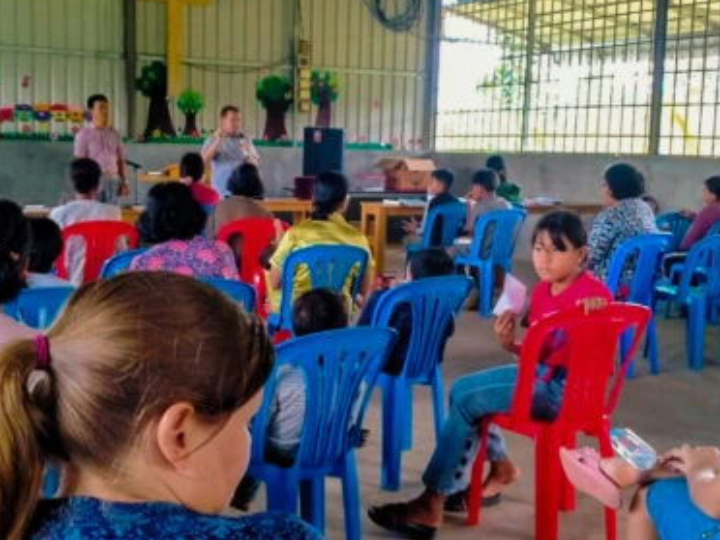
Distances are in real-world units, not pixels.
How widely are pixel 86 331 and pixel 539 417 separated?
1.93 m

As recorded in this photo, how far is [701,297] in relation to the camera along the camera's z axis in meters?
4.96

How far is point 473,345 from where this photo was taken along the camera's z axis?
18.1 ft

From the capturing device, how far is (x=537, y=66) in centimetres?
1099

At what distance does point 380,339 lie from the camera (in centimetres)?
231

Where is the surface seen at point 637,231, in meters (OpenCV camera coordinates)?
(1.53, -0.21, 4.92)

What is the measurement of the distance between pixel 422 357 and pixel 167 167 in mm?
7285

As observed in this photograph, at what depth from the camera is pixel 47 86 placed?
1118 cm

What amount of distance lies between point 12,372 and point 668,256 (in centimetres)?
558

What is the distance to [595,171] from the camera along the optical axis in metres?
9.52

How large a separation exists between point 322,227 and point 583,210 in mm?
4802

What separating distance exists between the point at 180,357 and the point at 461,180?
1123 centimetres

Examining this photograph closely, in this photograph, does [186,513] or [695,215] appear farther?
[695,215]

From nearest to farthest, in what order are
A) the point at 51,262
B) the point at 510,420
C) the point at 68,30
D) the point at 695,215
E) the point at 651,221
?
1. the point at 510,420
2. the point at 51,262
3. the point at 651,221
4. the point at 695,215
5. the point at 68,30

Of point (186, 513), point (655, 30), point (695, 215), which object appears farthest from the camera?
point (655, 30)

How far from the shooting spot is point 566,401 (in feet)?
8.59

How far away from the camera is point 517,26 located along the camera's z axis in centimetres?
1157

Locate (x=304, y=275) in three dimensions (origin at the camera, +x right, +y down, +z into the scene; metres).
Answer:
(-0.23, 0.02, 3.80)

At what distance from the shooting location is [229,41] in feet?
39.5

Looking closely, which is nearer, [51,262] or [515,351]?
[515,351]

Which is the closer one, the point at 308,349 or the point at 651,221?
the point at 308,349

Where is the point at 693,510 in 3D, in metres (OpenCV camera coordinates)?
(0.70, 0.50, 1.88)

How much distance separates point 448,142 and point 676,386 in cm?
885
